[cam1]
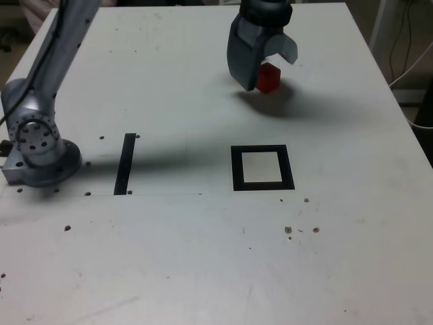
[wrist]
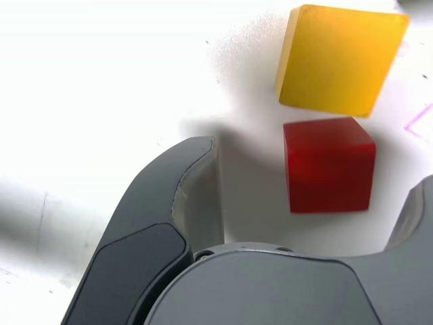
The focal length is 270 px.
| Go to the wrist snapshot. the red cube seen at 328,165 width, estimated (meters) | 0.040 |
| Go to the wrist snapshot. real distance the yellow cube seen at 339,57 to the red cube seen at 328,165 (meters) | 0.048 |
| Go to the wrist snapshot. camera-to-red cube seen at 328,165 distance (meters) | 0.125 |
